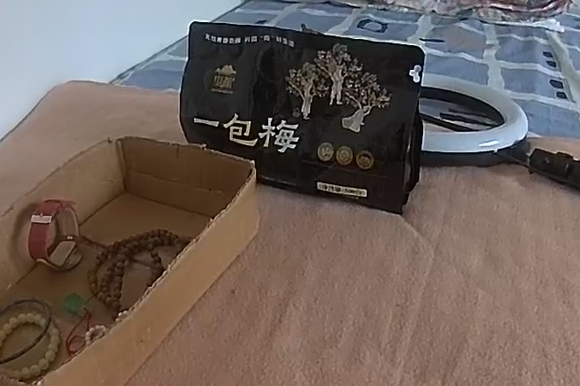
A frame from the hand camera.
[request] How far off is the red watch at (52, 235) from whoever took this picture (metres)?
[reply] 0.390m
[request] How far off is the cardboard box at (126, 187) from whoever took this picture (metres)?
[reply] 0.508m
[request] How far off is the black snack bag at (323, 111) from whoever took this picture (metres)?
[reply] 0.483m
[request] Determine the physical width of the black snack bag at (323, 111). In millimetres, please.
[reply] 147mm
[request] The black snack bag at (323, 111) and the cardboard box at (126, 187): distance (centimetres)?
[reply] 20.8cm
